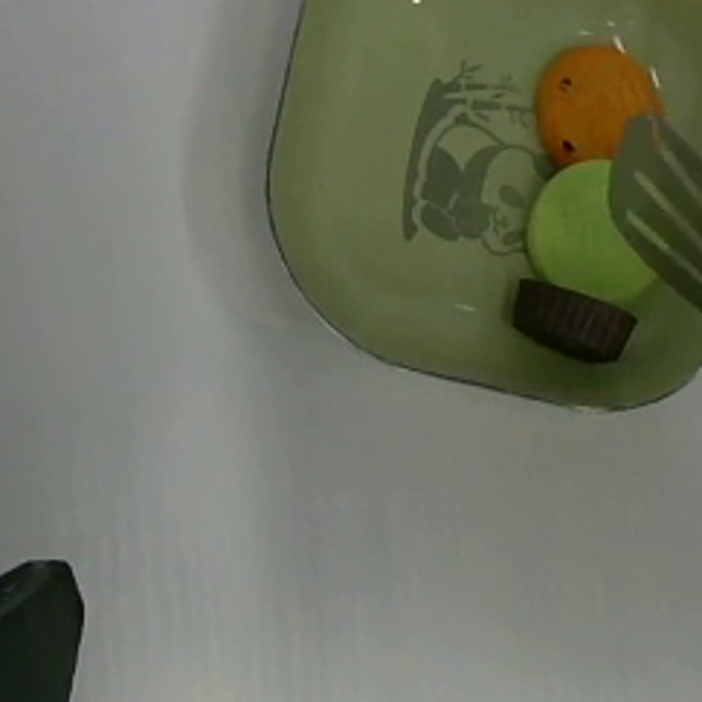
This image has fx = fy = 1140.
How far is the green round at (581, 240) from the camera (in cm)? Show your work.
True span: about 3.8 cm
Endpoints: (557, 179), (605, 300)
Span in the image = sqrt((605 - 557)^2 + (300 - 179)^2) = 130 px
Depth = focal length * true span / span in the image = 1140 * 3.8 / 130 = 33.3 cm
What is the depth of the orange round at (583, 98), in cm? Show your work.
True span: about 3.1 cm
Endpoints: (551, 62), (619, 138)
Span in the image = sqrt((619 - 551)^2 + (138 - 62)^2) = 102 px
Depth = focal length * true span / span in the image = 1140 * 3.1 / 102 = 34.6 cm
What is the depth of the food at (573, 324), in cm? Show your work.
True span: about 3.5 cm
Endpoints: (514, 303), (626, 343)
Span in the image = sqrt((626 - 514)^2 + (343 - 303)^2) = 119 px
Depth = focal length * true span / span in the image = 1140 * 3.5 / 119 = 33.5 cm
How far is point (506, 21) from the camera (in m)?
0.341
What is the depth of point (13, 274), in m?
0.303
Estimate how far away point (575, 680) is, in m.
0.345
